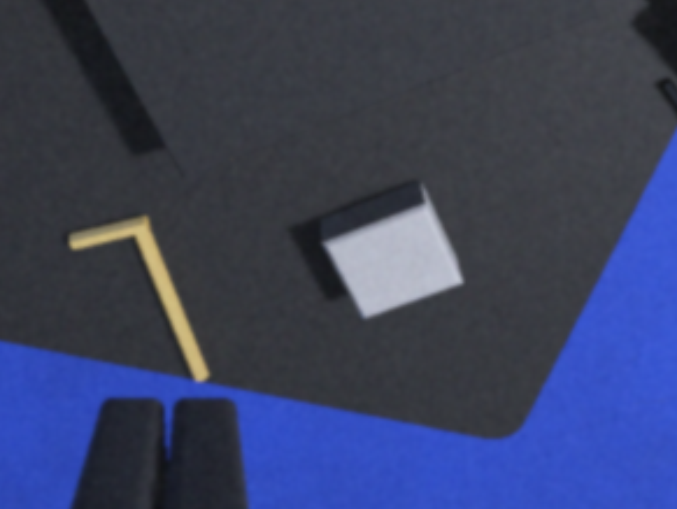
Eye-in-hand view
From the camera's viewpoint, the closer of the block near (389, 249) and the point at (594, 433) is the block near (389, 249).
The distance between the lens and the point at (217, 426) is 134 millimeters.
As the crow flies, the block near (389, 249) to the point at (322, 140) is 47 millimeters.
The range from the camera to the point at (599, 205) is 400 millimeters.
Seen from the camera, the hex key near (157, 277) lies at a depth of 401 millimeters.
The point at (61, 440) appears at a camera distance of 457 millimeters.
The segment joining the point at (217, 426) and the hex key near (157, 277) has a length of 274 millimeters.
